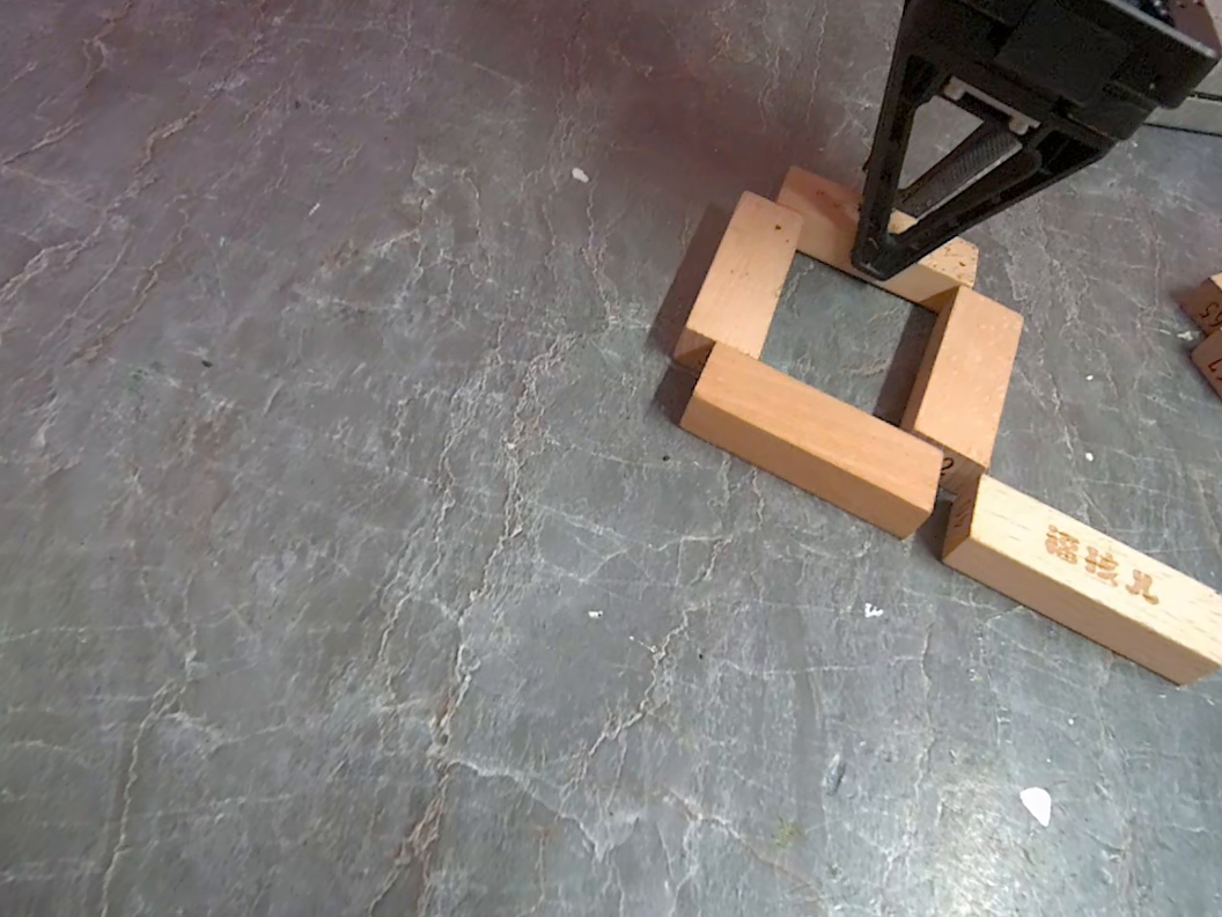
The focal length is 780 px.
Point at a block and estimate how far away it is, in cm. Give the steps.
Position in the image: (1016, 545)
Edges: (1066, 626), (1110, 538)
Size in pixels = sqrt((1110 - 1066)**2 + (626 - 538)**2) = 98 px
Physical size ~ 2.8 cm
Distance from the camera = focal length * physical size / size in pixels = 780 * 2.8 / 98 = 22.3 cm
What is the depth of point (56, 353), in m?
0.216
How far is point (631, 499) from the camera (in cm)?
22.7
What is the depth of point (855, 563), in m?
0.230
